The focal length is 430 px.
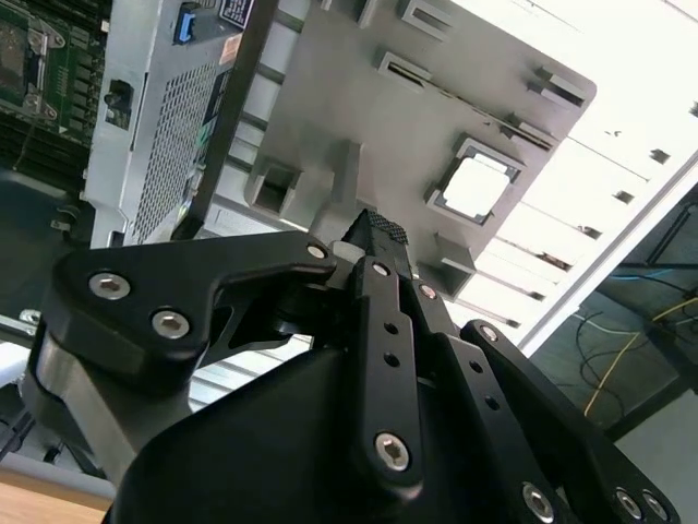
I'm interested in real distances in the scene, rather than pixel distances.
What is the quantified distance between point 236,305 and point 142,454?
1.77 inches

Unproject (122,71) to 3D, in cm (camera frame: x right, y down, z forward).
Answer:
(-9.0, -7.5, 17.2)

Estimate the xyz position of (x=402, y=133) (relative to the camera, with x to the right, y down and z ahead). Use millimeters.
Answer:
(44, -99, 344)

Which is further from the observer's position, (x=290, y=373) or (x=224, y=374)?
(x=224, y=374)

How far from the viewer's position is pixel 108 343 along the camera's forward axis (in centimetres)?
6.8

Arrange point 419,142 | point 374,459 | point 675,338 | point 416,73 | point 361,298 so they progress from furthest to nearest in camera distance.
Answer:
point 675,338, point 419,142, point 416,73, point 361,298, point 374,459

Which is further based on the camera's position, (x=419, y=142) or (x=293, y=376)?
(x=419, y=142)

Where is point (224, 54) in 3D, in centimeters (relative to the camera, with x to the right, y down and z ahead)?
(-7.9, -13.1, 27.4)

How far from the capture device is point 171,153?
0.841 feet

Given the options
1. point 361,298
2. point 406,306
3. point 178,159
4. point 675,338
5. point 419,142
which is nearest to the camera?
point 361,298

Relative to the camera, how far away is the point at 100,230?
22.9 cm

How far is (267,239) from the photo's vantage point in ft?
0.37

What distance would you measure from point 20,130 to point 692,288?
1.72 m

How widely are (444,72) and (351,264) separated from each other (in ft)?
0.80

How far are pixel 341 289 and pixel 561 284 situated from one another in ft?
1.22

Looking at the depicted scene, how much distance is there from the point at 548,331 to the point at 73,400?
0.46 metres

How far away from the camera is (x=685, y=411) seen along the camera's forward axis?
1.56m

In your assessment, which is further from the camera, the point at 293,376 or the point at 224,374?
the point at 224,374

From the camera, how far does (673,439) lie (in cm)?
156.6

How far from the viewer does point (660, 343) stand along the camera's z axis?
1380 millimetres

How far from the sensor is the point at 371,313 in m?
0.10

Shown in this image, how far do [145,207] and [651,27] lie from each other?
364 millimetres

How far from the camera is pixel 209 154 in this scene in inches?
13.59
